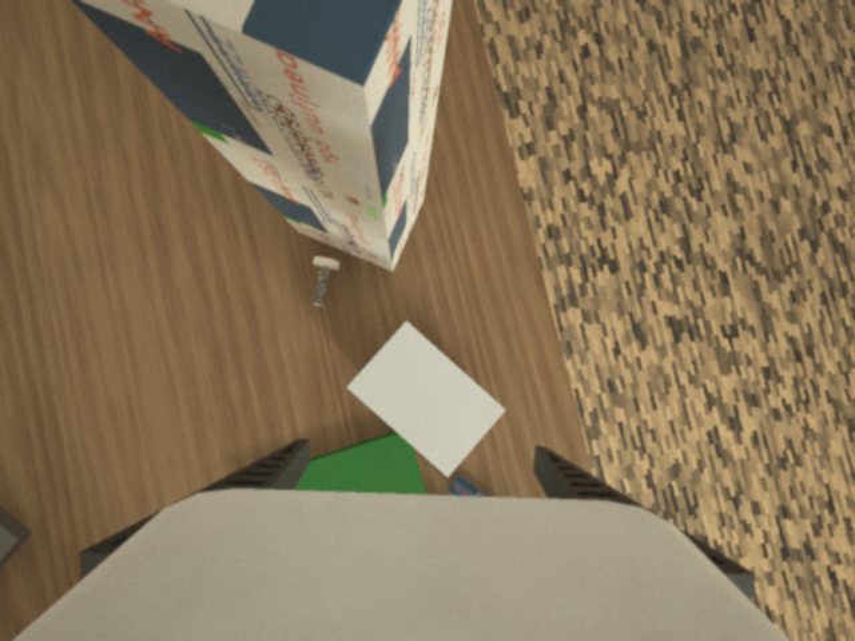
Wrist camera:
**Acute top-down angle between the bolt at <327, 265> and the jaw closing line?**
82 deg

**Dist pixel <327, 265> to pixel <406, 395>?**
0.124 meters

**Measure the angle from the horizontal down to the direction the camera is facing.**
86 deg

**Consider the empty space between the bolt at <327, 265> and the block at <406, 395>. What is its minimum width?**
0.057 meters

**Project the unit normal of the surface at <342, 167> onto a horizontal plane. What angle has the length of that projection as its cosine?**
0 deg

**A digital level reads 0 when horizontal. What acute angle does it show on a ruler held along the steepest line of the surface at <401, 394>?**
0 deg

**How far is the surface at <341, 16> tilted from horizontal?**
0 deg

